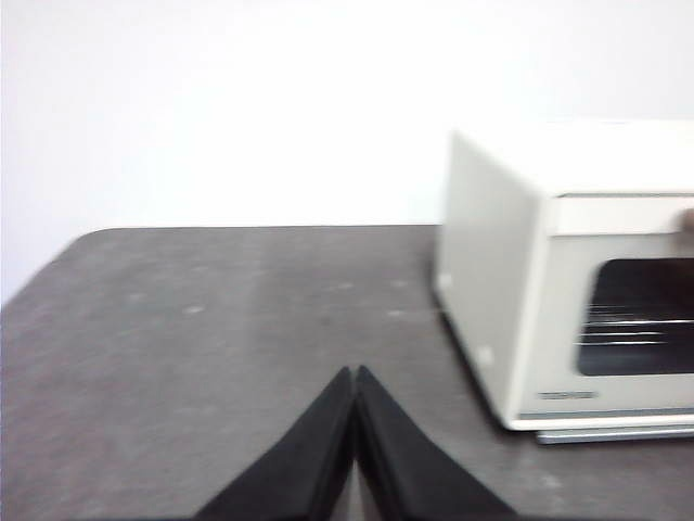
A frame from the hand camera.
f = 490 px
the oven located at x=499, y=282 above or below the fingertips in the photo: above
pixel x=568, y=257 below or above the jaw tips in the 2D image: above
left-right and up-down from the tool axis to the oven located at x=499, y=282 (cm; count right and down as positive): [+10.0, +6.4]
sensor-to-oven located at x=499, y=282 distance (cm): 34.4
